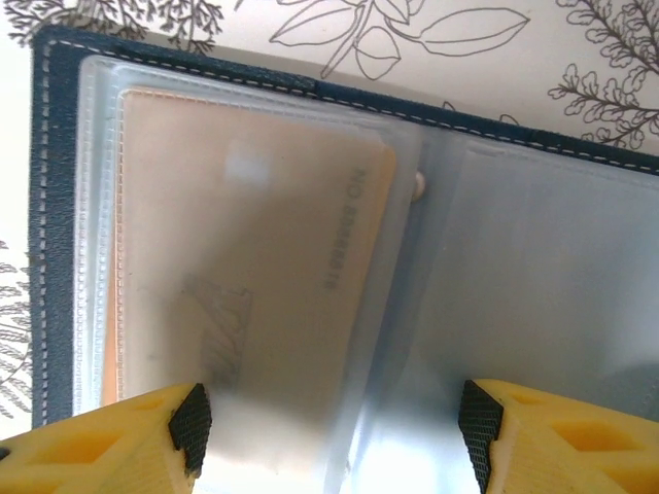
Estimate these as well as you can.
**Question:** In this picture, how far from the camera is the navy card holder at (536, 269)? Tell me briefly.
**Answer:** Roughly 8.2 cm.

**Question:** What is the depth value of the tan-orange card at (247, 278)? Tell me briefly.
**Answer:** Looks like 8.4 cm.

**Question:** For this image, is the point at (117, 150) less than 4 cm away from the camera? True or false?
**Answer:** false

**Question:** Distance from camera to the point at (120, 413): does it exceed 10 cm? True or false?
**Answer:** false

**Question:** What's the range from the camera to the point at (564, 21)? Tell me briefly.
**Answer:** It's about 7.7 cm away.

